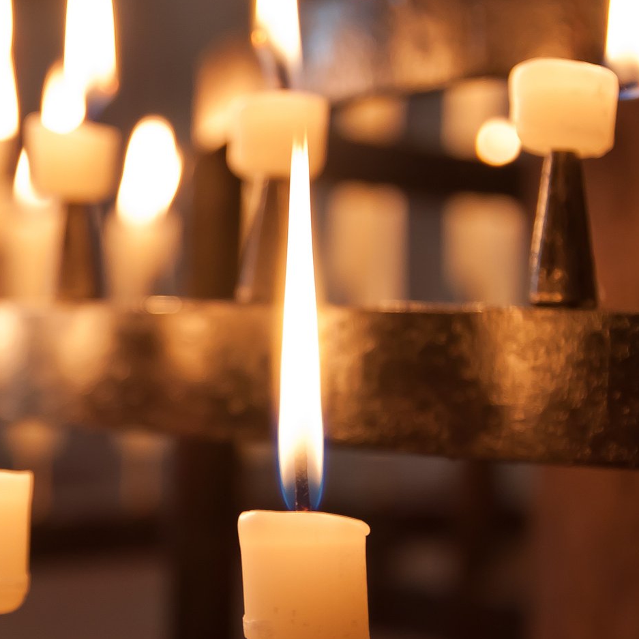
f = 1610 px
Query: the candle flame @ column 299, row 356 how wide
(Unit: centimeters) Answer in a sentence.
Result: It's about 0.4 centimeters across.
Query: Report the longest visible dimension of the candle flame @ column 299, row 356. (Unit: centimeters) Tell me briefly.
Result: Somewhere around 4.2 centimeters.
